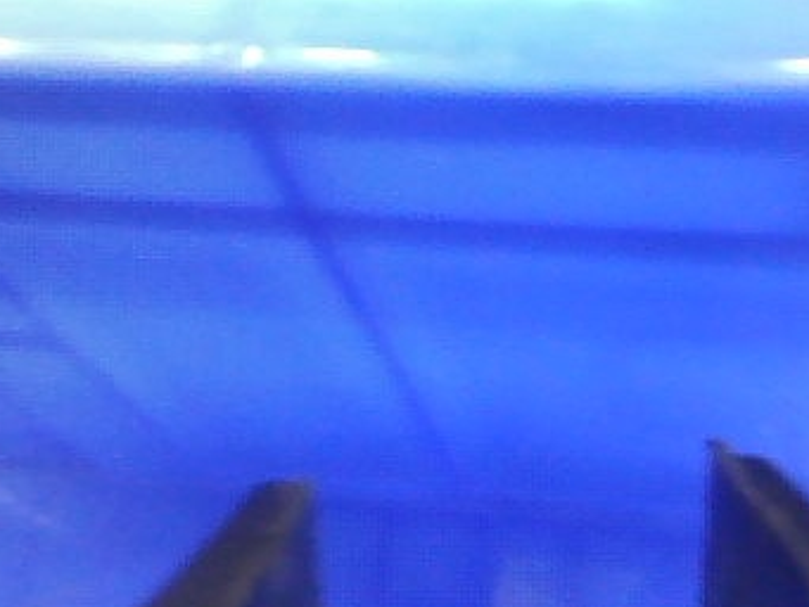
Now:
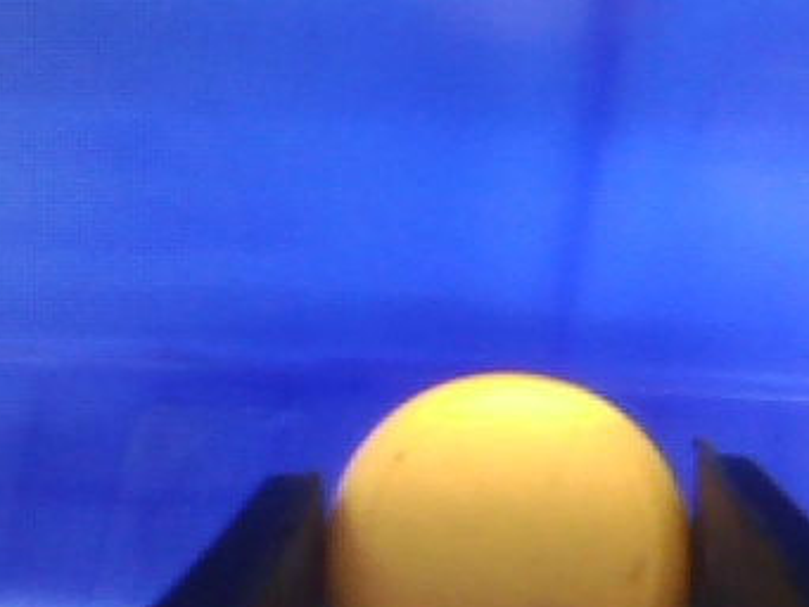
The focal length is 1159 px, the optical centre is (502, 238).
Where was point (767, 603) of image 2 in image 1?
on the gripper
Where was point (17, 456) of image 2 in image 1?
[661, 603]
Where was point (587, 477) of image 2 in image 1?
out of view
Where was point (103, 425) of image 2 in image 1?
hidden
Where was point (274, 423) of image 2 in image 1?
out of view
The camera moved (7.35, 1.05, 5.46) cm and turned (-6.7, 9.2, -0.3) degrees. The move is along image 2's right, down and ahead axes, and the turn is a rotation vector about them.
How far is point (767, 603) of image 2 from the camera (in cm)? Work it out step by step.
Match in image 1: it moves with the camera, so can't triangulate
Depth ~ 8.9 cm
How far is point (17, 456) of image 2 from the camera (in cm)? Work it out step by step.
Match in image 1: (661, 603)
Lens distortion: small
Corrected for the turn = (661, 603) rotated by (6.7, -9.2, 0.3) degrees = (470, 456)
Disparity in x = 470 - 17 = 453 px
Pixels from centre = 470 - 502 = -32 px
Depth = (focal length * move right - pixels from centre * move ahead) / disparity = (1159 * 7.35 - (-32) * 5.46) / 453 = (8518.65 - (-174.72)) / 453 = 8693.37 / 453 = 19.2 cm
